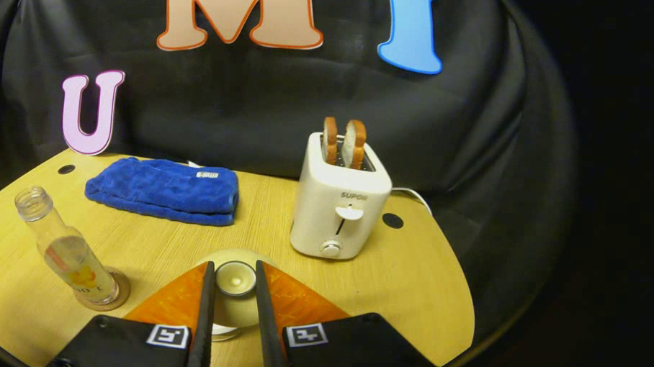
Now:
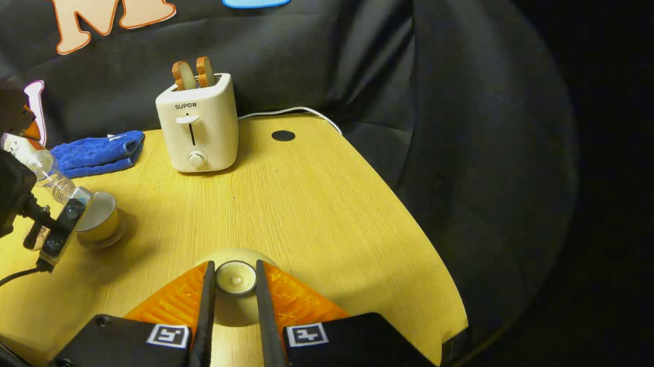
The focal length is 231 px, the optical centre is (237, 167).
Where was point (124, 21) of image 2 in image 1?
[256, 34]
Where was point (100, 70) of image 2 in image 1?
[203, 81]
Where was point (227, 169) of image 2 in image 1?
[350, 258]
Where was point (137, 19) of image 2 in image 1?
[274, 37]
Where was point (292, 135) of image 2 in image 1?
[401, 222]
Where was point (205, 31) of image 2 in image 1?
[347, 78]
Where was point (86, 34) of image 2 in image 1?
[202, 34]
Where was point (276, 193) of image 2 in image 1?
[393, 296]
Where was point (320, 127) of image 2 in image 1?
[422, 216]
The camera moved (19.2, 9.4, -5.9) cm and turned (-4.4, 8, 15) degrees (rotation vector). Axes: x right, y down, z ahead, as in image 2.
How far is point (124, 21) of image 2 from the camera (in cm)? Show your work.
Match in image 1: (256, 34)
Lens distortion: too large to triangulate
Estimated depth ~ 44.1 cm
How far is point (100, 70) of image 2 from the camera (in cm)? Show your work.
Match in image 1: (203, 81)
Lens distortion: too large to triangulate
Estimated depth ~ 52.9 cm
